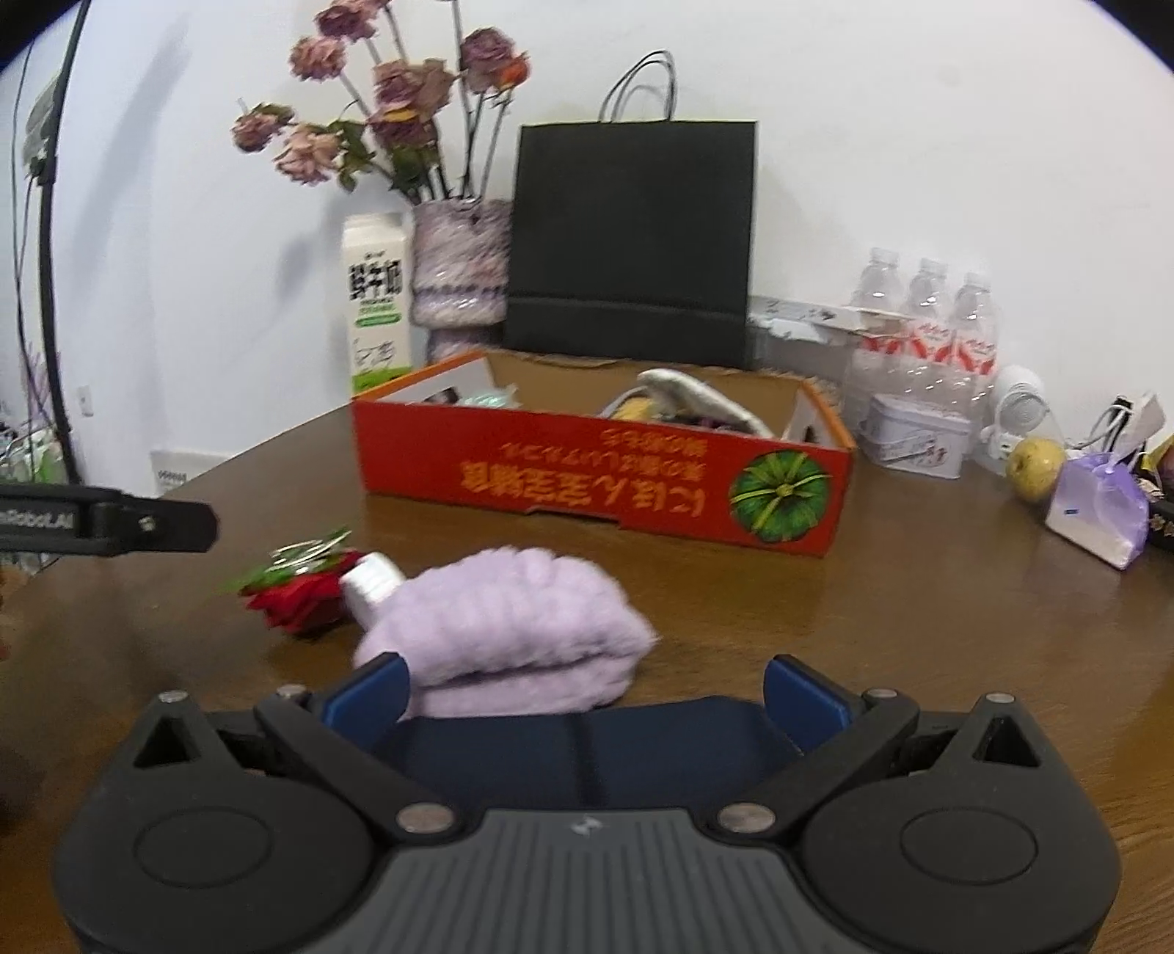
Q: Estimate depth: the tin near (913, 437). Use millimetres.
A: 458 mm
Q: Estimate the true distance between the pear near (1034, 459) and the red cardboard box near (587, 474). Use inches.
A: 17.3 in
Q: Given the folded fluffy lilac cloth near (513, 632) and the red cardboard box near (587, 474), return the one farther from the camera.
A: The red cardboard box
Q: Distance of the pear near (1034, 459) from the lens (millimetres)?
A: 393 mm
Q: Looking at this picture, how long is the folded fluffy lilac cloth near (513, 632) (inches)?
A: 3.9 in
